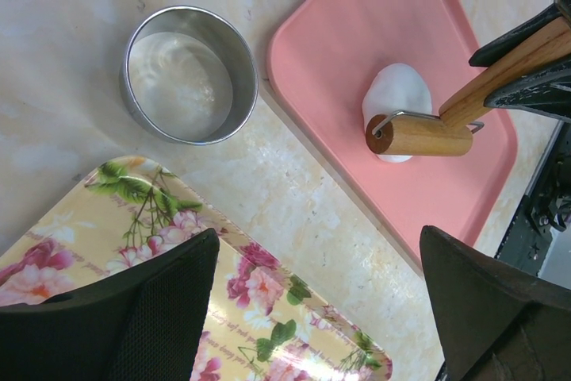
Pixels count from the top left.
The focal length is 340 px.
Q: For someone behind the camera facing the same way, is the handle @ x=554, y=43 on their left-hand side?
A: no
Q: To help a person at the camera spot the wooden roller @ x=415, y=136, should I tell them it's right or left of the handle?
A: left
Q: If the photo were rotated 90 degrees clockwise, which would be further right: the wooden roller or the handle?
A: the handle
Q: Trimming the image from the bottom edge upward, which of the handle or the wooden roller stays visible longer?
A: the handle
